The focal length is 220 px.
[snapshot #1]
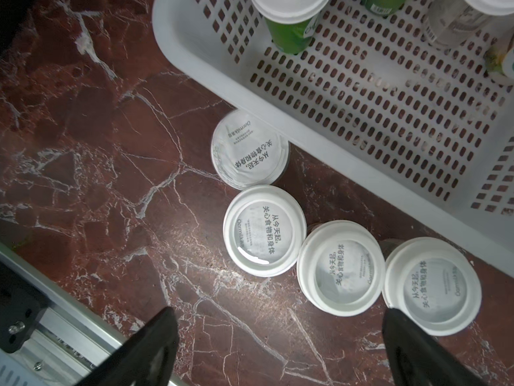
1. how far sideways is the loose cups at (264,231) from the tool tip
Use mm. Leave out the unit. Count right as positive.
-14
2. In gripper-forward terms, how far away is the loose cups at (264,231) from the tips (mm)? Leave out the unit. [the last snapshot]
95
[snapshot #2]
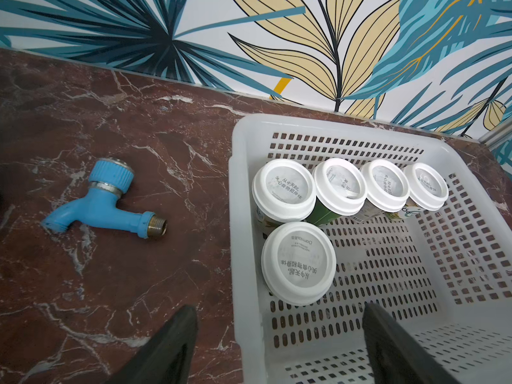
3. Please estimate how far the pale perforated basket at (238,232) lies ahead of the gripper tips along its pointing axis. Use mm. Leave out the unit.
76
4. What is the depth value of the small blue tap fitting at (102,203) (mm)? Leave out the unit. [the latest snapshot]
227
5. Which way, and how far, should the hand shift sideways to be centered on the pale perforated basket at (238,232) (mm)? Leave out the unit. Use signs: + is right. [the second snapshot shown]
-32
